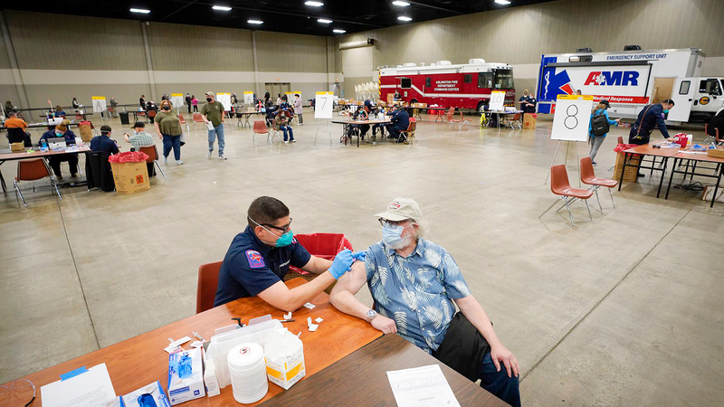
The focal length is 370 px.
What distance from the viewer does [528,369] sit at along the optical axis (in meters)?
2.73

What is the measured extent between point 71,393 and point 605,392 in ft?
9.88

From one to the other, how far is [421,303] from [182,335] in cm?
125

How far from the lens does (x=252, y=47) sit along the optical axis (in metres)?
31.0

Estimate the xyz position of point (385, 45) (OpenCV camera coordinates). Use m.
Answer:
(2.02, -13.30, 31.41)

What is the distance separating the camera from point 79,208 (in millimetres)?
6594

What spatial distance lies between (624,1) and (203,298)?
2464 centimetres

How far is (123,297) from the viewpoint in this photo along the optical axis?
3781 millimetres

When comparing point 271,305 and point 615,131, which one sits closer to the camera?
point 271,305

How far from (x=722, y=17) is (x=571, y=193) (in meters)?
18.5

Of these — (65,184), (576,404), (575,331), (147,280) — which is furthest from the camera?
(65,184)

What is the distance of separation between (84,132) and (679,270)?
16427 mm

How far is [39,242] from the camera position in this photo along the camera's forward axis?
5.12 meters

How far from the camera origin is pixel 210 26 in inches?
1127

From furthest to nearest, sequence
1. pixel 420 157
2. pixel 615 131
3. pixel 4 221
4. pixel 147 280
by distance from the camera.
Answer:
pixel 615 131 > pixel 420 157 > pixel 4 221 > pixel 147 280

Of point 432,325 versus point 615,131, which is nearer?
point 432,325

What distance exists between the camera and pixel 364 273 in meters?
2.19

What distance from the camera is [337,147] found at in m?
12.7

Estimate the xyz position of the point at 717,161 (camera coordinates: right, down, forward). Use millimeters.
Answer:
(5719, -678, 6004)

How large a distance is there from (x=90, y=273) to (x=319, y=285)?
3636 mm

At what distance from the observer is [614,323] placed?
3.24m

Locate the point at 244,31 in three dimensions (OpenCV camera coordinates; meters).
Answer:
(-9.54, -14.04, 30.36)

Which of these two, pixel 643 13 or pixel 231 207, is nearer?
pixel 231 207
